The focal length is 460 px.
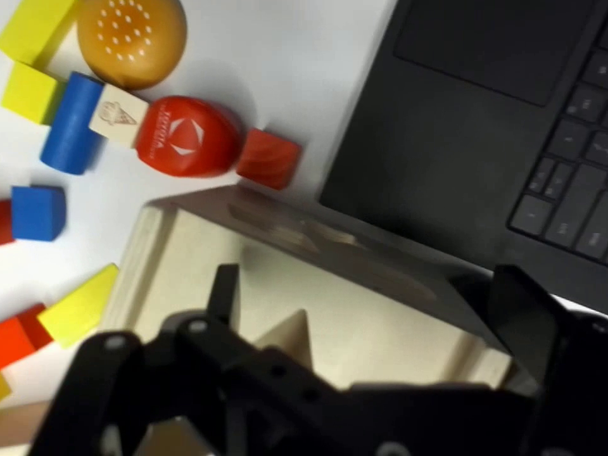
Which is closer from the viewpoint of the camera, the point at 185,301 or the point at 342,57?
the point at 185,301

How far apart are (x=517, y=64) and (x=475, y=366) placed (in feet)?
0.60

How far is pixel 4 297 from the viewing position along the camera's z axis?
322 millimetres

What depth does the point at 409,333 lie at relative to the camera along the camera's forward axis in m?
0.16

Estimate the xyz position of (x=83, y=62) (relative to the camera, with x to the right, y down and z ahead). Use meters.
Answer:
(-0.144, -0.109, 0.297)

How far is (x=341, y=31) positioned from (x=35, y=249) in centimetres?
25.2

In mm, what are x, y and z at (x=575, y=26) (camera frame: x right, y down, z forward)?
(144, -107, 257)

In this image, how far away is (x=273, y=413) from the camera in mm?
83

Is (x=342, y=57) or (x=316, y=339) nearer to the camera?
(x=316, y=339)

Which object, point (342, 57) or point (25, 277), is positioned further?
point (25, 277)

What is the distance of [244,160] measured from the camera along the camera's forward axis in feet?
0.89

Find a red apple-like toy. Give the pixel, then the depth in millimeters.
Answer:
(189, 137), 252 millimeters

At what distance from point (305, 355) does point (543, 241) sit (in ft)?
0.58

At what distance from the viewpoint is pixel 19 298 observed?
0.32 metres

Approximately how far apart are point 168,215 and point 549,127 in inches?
8.54

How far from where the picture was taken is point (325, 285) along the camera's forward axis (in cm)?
16.5

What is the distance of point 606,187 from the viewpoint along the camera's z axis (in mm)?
266

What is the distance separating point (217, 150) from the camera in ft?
0.85

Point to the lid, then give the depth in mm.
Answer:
(373, 335), 166 mm
